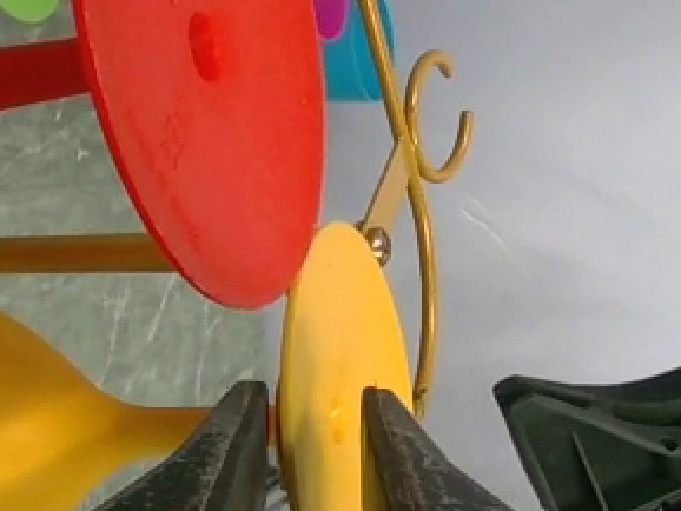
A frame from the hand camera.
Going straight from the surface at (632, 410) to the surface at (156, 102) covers 0.385 m.
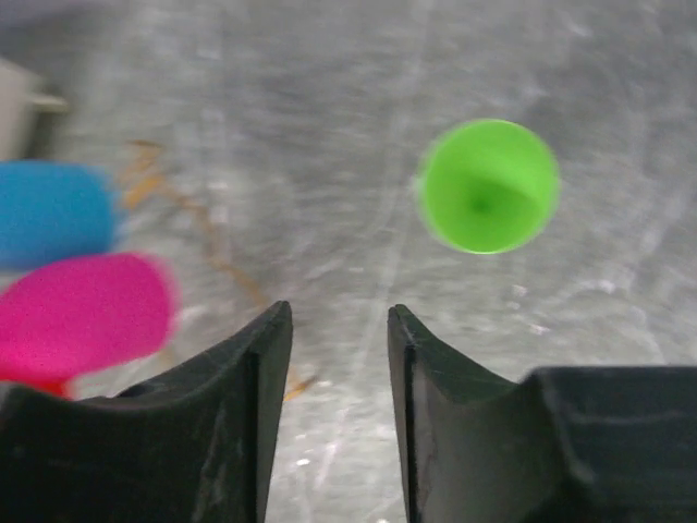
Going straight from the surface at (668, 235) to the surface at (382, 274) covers 0.267 m.
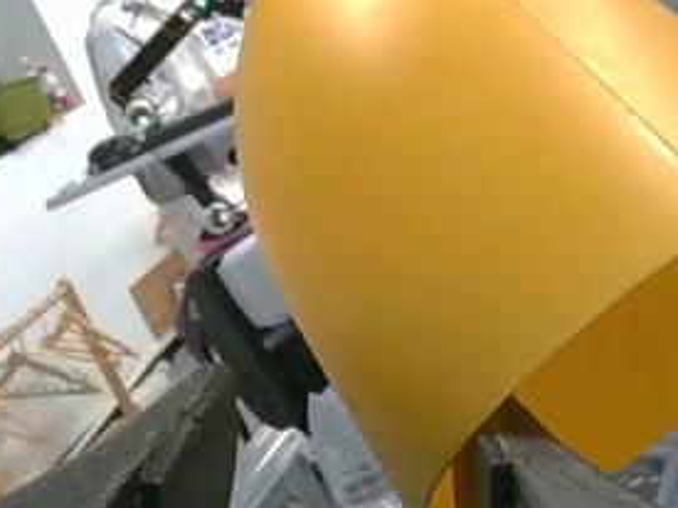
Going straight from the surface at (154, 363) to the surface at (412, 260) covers 3.138 m.
